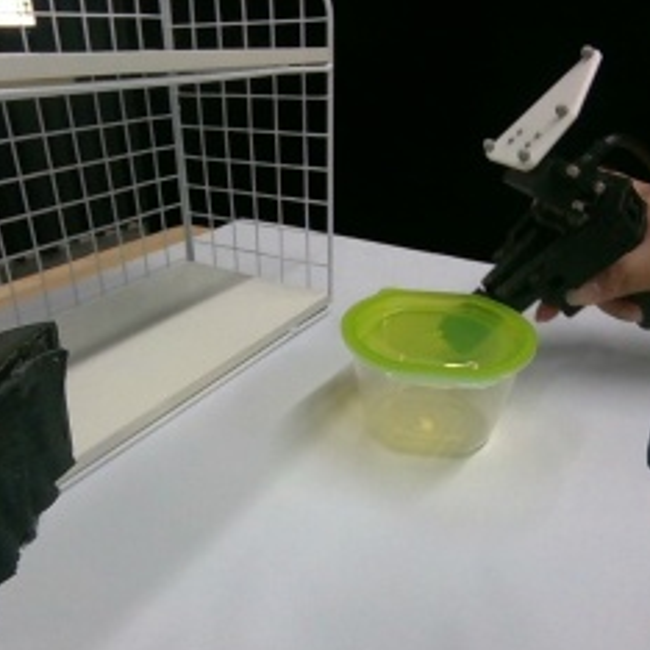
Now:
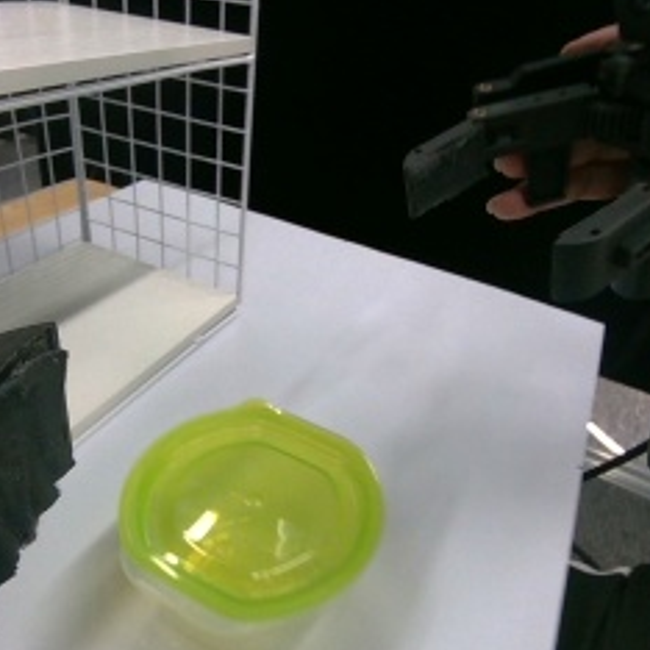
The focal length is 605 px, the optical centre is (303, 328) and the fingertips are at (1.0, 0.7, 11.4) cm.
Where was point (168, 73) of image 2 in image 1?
[255, 73]
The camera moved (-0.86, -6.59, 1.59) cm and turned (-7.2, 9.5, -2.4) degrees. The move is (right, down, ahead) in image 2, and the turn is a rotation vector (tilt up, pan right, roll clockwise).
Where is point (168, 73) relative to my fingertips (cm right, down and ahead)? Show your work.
Same point in image 1: (255, 73)
Lens distortion: small
Without the rotation = (255, 73) rotated by (7.2, -9.5, 2.4) degrees = (159, -35)
Shift in y = -35 - 73 = -108 px
Pixels from centre = -35 - 328 = -363 px
Depth = (focal length · move down - pixels from centre · move ahead) / shift = (605 · (-6.59) - (-363) · 1.59) / (-108) = (-3986.95 - (-577.17)) / (-108) = -3409.78 / (-108) = 31.6 cm
Right of the camera = (x - centre x) · depth / focal length = (168 - 303) · 31.6 / 605 = -7.1 cm
Down from the camera = (y - centre y) · depth / focal length = (73 - 328) · 31.6 / 605 = -13.3 cm
From the fingertips = (right, down, depth) - fingertips = (-7.1, -13.3, 31.6) - (1.0, 0.7, 11.4) = (-8.1, -14.0, 20.2) cm
Is that point where the fingertips would close? no
